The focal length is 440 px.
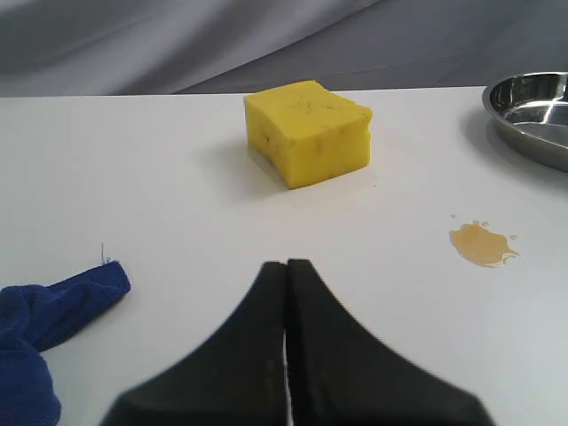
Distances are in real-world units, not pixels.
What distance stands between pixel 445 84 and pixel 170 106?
82.9 centimetres

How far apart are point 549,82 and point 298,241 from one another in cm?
45.2

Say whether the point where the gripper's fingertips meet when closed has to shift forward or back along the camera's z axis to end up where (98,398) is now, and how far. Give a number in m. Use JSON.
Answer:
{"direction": "forward", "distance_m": 0.159}

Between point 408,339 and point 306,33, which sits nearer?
point 408,339

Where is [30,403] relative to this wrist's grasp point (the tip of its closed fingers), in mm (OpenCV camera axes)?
(-147, 90, 135)

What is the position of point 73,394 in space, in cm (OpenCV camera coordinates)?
(-13.3, 12.8, 28.1)

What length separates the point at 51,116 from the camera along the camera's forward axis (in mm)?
635

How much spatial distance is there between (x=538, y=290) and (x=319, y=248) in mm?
170

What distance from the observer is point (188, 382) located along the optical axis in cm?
6.1

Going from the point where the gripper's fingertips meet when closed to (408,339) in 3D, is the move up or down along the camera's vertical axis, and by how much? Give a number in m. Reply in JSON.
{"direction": "down", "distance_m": 0.069}

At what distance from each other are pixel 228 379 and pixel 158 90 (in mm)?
1190

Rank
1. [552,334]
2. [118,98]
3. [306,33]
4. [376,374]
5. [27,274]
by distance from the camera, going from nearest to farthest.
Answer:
[376,374] < [552,334] < [27,274] < [118,98] < [306,33]

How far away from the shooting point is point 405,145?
1.722 feet

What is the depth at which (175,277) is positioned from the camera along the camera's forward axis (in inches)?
14.21

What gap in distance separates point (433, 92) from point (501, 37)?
0.63 meters

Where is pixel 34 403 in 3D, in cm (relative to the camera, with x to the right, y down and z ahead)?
(-14.4, 12.2, 25.6)

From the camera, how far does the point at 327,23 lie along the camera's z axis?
1.08 metres

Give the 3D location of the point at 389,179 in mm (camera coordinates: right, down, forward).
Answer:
(114, -15, 466)

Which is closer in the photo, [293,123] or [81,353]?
[81,353]

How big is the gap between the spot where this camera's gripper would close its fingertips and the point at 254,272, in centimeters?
24.6

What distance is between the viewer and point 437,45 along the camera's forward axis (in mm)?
1128

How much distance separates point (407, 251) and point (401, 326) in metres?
0.08

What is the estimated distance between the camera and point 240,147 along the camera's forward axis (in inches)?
21.11

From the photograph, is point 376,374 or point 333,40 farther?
point 333,40

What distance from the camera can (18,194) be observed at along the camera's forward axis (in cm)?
47.2

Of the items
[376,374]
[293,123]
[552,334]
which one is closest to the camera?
[376,374]

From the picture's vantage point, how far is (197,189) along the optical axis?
0.47 meters
